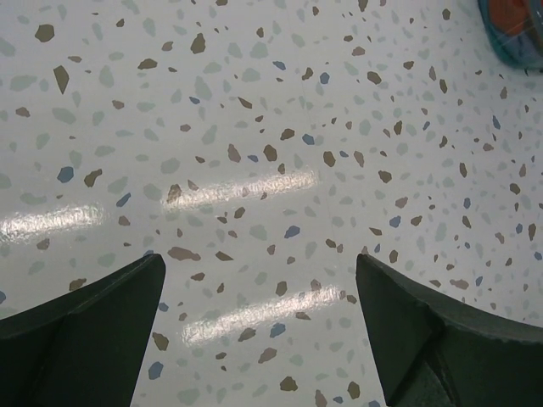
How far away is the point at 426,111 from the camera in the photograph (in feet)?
1.437

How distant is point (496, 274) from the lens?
1.457ft

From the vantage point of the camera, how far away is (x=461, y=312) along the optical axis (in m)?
0.084

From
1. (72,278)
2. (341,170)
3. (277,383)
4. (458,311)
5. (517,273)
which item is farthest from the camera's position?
(517,273)

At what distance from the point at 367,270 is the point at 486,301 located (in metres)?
0.399

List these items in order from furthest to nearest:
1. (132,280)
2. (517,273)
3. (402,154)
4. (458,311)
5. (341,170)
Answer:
(517,273) > (402,154) > (341,170) > (132,280) > (458,311)

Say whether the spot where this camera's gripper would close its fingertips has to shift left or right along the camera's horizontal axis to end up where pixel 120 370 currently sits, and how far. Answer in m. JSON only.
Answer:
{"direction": "left", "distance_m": 0.043}

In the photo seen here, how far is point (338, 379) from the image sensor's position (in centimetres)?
35.4

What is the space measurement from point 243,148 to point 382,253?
0.663ft

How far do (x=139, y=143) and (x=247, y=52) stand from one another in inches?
6.14

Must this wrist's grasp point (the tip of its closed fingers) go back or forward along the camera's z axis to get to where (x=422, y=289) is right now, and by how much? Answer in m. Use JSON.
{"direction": "back", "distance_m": 0.046}

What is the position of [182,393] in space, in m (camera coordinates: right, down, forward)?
(-0.088, 0.174, 0.305)

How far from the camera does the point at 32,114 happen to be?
29.3 cm

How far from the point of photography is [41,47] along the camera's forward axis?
0.302 meters

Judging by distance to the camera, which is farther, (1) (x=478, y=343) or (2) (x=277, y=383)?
(2) (x=277, y=383)

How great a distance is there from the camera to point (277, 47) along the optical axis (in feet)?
1.241

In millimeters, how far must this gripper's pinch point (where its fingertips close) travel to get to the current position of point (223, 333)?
206

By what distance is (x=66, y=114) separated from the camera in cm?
30.2

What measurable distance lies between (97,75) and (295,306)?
0.303 m

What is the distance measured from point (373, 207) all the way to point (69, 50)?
1.165ft

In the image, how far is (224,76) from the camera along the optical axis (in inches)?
13.95

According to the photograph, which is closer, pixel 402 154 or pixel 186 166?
pixel 186 166

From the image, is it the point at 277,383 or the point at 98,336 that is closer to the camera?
the point at 98,336

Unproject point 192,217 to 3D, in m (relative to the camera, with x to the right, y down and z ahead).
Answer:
(-0.084, 0.011, 0.327)

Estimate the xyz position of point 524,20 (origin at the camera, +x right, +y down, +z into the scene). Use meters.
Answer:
(0.361, -0.270, 0.478)

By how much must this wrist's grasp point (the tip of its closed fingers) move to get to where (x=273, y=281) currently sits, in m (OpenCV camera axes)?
(0.005, 0.054, 0.197)

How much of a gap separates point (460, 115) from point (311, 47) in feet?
0.761
